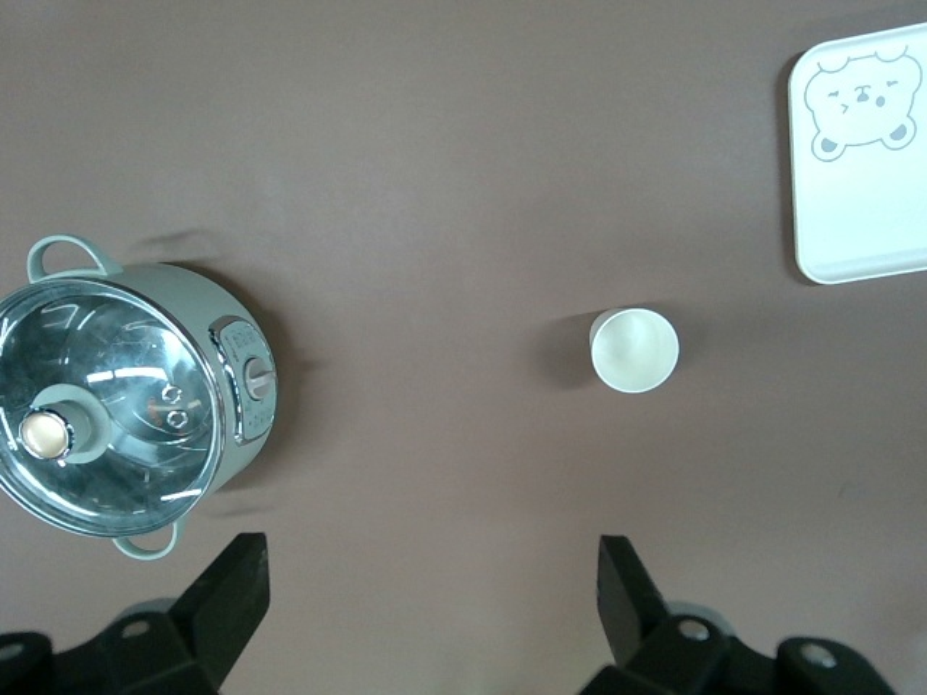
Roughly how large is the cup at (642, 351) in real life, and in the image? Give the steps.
Physical span ≈ 7.6 cm
Opposite edges: (591, 351), (678, 351)
Apparent span = 678 - 591 = 87 px
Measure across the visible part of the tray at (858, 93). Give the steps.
Physical span ≈ 22.0 cm
Opposite edges: (858, 36), (858, 278)
Apparent span = 278 - 36 = 242 px
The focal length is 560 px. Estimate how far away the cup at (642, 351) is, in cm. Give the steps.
Distance = focal length × physical span / apparent span = 560 × 7.6 / 87 = 48.9 cm
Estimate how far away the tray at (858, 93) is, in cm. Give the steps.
Distance = focal length × physical span / apparent span = 560 × 22.0 / 242 = 50.9 cm
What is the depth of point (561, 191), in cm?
55.6
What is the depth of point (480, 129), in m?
0.549
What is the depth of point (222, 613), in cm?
12.3
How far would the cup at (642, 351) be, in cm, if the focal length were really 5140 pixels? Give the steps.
Distance = focal length × physical span / apparent span = 5140 × 7.6 / 87 = 449.0 cm
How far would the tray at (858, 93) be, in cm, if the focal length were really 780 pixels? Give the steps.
Distance = focal length × physical span / apparent span = 780 × 22.0 / 242 = 70.9 cm
